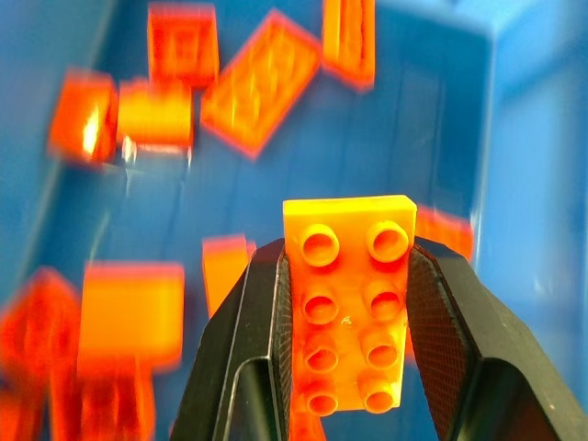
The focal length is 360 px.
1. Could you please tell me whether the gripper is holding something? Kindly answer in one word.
Yes
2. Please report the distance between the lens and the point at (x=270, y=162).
17.5cm
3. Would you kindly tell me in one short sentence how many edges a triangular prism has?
A triangular prism has nine edges.
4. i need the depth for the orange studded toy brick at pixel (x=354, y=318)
9.5cm
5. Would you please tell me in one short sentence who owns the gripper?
I'm sorry, but the photo can't show who owns the gripper.
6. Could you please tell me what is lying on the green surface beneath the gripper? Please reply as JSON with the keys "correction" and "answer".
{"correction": "The surface beneath the gripper is blue, not green.", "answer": "Several orange and red toy bricks are lying on it."}
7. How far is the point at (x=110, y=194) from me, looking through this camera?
16.0cm
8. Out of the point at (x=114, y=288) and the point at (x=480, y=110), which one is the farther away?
The point at (x=480, y=110)
